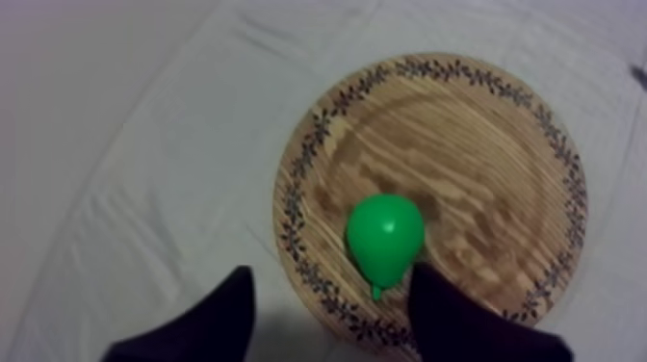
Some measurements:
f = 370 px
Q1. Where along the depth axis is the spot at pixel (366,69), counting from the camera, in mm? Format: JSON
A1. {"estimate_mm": 418}

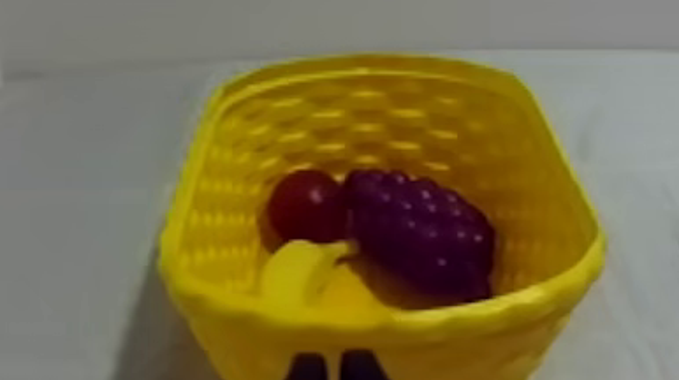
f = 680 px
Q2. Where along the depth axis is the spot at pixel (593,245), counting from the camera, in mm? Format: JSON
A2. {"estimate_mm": 252}

